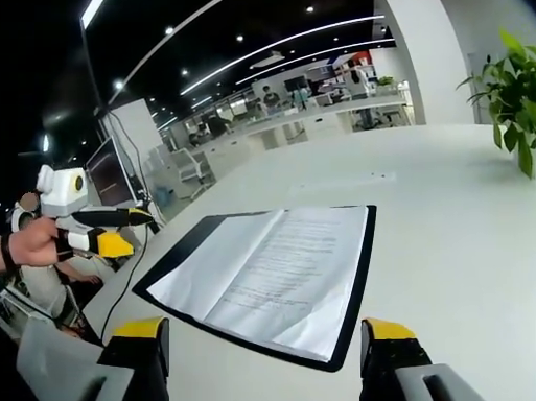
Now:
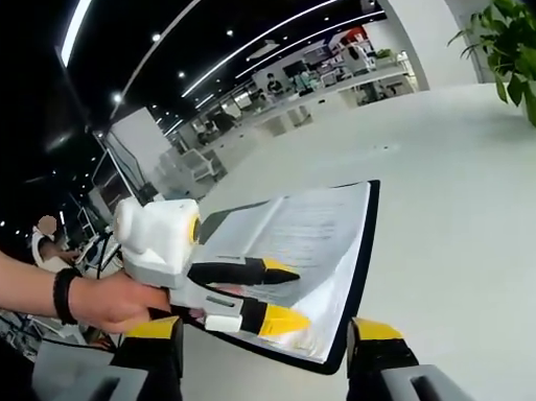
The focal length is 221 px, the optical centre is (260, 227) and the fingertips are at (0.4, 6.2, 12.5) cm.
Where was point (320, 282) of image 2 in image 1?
[323, 290]
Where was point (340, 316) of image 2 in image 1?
[341, 321]
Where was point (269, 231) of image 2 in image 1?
[270, 240]
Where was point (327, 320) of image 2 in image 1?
[329, 324]
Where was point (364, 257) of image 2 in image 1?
[362, 272]
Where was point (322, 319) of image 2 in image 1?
[324, 323]
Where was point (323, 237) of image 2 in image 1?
[325, 250]
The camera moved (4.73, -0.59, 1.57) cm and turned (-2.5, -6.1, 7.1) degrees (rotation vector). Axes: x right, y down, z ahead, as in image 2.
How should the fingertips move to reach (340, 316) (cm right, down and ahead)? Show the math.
Same point in image 1: (341, 321)
Lens distortion: too large to triangulate
Depth ≈ 19.6 cm
Right of the camera ≈ 7.9 cm
Down from the camera ≈ 8.9 cm
From the fingertips = (right, down, depth) − fingertips = (7.9, 8.9, 19.6) − (0.4, 6.2, 12.5) = (7.5, 2.7, 7.1) cm
Between the fingers? no
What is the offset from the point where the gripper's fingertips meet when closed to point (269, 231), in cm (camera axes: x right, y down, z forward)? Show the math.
Same point in image 1: (270, 240)
Lens distortion: small
Corrected for the turn = (270, 240) rotated by (2.5, 6.1, -7.1) degrees = (295, 228)
Disparity in x = 295 − 269 = 26 px
Pixels from centre = 295 − 260 = 35 px
Depth = (focal length × move right − pixels from centre × move ahead) / disparity = (221 × 4.73 − 35 × 1.57) / 26 = (1045.33 − 54.95) / 26 = 990.38 / 26 = 38.1 cm
Right of the camera = (x − centre x) × depth / focal length = (269 − 260) × 38.1 / 221 = 1.6 cm
Down from the camera = (y − centre y) × depth / focal length = (231 − 227) × 38.1 / 221 = 0.7 cm
From the fingertips = (right, down, depth) − fingertips = (1.6, 0.7, 38.1) − (0.4, 6.2, 12.5) = (1.2, -5.5, 25.6) cm
Between the fingers? no
